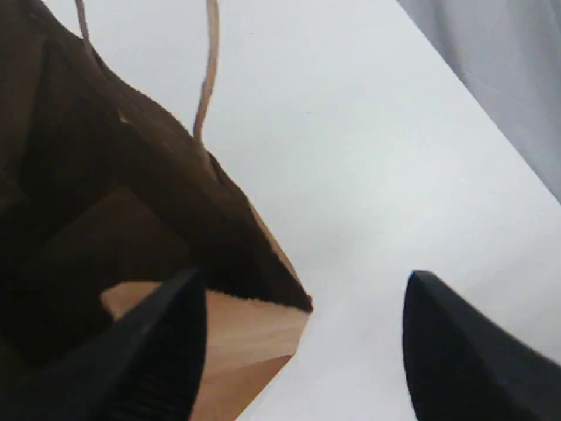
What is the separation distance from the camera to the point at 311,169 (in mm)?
488

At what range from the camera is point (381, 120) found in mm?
514

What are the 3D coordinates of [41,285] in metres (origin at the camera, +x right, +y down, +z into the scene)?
(-0.184, 0.057, 0.426)

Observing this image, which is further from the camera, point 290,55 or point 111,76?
point 290,55

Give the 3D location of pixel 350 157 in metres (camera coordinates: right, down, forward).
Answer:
(0.066, -0.050, 0.496)

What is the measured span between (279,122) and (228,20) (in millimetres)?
131

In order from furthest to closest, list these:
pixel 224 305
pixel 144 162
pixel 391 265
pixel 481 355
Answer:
pixel 391 265 > pixel 144 162 > pixel 224 305 > pixel 481 355

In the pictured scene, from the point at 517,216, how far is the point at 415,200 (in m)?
0.10

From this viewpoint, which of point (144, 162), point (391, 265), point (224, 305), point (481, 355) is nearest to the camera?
point (481, 355)

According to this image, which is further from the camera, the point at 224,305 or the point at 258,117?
the point at 258,117

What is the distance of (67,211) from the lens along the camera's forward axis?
1.381 ft

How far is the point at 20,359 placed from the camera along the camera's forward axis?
29.0cm

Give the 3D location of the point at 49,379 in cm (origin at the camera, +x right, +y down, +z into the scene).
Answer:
(-3.1, 2.2, 7.4)

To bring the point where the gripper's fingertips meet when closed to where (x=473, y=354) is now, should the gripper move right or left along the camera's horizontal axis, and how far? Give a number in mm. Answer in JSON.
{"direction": "right", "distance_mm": 23}

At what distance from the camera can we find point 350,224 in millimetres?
472

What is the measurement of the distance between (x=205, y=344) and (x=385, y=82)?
0.46 meters

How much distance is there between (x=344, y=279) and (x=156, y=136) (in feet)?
0.86

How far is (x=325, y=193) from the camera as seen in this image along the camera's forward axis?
481mm

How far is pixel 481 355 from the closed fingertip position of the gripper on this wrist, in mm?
49

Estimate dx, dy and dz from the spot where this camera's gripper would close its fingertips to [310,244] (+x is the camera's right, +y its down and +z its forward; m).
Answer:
(0.020, 0.007, 0.340)

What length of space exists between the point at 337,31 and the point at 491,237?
26.2cm

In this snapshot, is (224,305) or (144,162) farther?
(144,162)

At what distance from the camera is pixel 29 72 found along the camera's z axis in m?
0.28

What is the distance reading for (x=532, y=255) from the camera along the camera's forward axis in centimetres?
47.4

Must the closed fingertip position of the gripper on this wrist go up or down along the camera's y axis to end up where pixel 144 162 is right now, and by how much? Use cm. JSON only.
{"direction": "up", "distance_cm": 5.1}

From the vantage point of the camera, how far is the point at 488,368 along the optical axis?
0.249 feet

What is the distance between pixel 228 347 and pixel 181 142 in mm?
80
